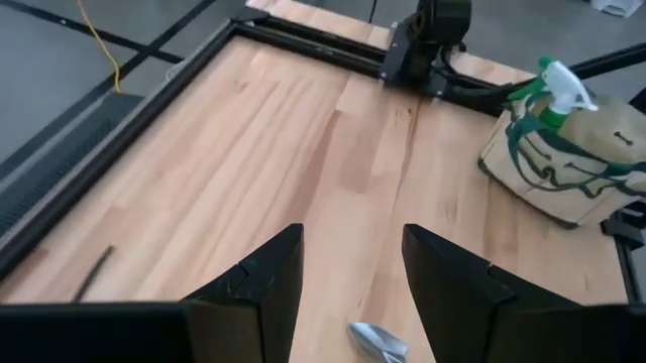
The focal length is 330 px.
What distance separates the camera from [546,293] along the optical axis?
0.197ft

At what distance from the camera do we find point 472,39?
2407 millimetres

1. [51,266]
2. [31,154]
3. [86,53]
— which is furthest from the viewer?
[86,53]

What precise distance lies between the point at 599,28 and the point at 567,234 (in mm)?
3336

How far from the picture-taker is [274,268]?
2.89 inches

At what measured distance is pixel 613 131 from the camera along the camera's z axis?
45.8 centimetres

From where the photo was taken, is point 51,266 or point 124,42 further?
point 124,42

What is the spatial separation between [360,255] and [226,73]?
40.6 cm

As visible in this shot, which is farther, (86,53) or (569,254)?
(86,53)

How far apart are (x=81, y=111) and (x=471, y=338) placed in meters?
1.98

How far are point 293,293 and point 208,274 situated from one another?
334 mm

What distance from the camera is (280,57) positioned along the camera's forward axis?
0.63 metres

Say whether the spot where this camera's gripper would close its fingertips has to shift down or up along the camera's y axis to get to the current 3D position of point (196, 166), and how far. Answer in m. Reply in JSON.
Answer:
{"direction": "up", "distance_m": 0.044}

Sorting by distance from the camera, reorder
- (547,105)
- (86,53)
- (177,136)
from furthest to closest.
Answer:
(86,53) > (177,136) > (547,105)

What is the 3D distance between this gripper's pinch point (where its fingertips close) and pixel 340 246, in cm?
32.5

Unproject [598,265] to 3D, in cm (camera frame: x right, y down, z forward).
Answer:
(38.8, 11.6, 46.1)

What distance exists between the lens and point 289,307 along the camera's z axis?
0.274 ft

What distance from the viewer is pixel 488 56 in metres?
2.30

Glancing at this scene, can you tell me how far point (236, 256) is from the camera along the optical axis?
1.323 feet

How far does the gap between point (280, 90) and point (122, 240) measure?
0.34 meters

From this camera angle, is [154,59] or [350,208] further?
[154,59]

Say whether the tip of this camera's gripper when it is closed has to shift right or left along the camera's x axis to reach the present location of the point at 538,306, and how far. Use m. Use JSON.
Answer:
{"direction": "right", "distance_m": 0.027}

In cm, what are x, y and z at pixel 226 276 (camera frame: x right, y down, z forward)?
(-2.1, 2.0, 7.1)

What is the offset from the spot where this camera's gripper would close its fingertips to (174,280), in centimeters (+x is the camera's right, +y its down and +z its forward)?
(-18.6, 9.3, 26.8)

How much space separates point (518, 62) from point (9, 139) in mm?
2992

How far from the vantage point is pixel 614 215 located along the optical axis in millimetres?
507

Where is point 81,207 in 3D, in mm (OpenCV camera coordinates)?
(-312, 29, 413)
